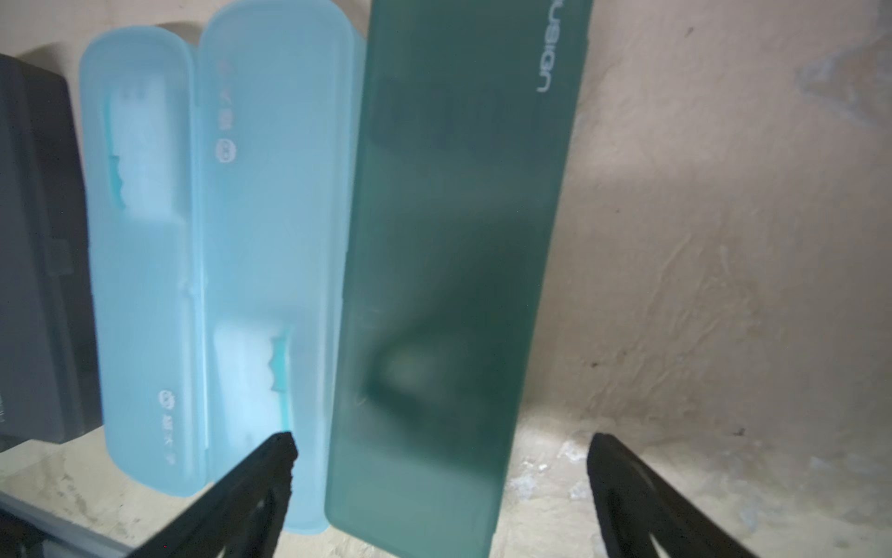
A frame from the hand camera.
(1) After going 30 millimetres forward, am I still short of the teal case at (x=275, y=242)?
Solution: Yes
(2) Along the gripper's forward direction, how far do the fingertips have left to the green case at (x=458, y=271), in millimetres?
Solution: 38
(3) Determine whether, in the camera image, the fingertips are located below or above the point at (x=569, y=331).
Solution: Below
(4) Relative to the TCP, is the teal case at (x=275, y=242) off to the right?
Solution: No
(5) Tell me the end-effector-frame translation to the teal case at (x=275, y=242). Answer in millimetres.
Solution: left 73, up 40 and forward 64
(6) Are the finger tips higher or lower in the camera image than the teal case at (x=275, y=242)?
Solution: Lower
